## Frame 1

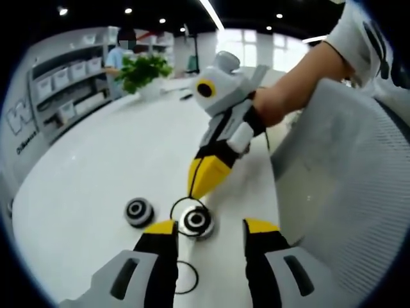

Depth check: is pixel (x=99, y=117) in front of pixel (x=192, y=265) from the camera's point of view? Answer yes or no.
no
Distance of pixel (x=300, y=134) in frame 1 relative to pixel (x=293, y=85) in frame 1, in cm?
roughly 8.5 cm
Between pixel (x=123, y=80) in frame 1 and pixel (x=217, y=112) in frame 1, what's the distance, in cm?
About 72.7 cm apart.
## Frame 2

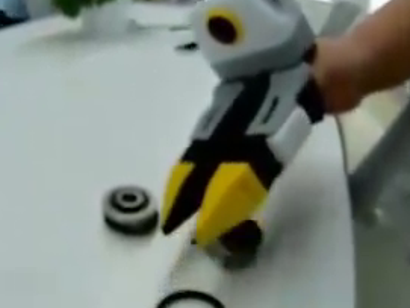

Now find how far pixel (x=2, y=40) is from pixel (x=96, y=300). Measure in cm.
~102.8 cm
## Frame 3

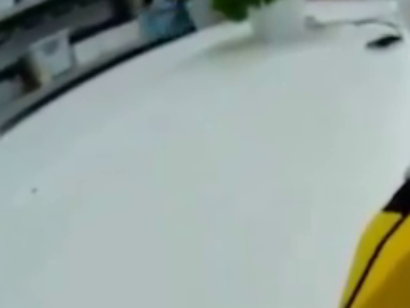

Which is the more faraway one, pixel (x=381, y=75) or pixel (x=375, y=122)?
Pixel (x=381, y=75).
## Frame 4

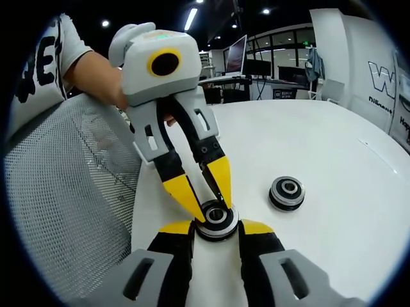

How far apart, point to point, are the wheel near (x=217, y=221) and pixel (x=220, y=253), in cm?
They're about 3.2 cm apart.
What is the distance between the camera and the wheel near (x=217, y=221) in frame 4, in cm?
Close to 11.1 cm.
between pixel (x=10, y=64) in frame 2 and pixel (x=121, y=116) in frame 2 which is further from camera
I think pixel (x=10, y=64) in frame 2.
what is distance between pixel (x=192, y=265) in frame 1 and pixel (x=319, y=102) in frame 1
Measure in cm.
About 28.5 cm.
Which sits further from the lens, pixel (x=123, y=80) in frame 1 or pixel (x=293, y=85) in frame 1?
Pixel (x=123, y=80) in frame 1 lies farther out.
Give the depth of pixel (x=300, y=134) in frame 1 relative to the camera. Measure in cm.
It's about 19.8 cm away.
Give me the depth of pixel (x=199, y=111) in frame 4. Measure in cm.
I'd estimate 12.5 cm.
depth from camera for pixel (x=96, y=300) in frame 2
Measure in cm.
About 17.5 cm.
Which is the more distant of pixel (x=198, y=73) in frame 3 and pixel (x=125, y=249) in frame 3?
Pixel (x=198, y=73) in frame 3 is deeper.
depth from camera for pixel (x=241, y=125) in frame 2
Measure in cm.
Its depth is about 23.2 cm.
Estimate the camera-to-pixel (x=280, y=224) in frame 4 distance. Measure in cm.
Looks like 11.4 cm.
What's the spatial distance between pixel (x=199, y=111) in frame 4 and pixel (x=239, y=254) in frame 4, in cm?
Somewhere around 13.9 cm.
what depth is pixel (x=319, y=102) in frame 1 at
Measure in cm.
It's about 15.0 cm away.
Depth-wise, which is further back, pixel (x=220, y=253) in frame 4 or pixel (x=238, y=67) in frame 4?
The farther one is pixel (x=238, y=67) in frame 4.
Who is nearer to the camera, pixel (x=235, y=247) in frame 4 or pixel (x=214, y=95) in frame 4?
Pixel (x=235, y=247) in frame 4 is in front.
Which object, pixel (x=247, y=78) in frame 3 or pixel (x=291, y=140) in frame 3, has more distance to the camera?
It's pixel (x=247, y=78) in frame 3.
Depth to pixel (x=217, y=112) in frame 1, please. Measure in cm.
Looks like 19.7 cm.
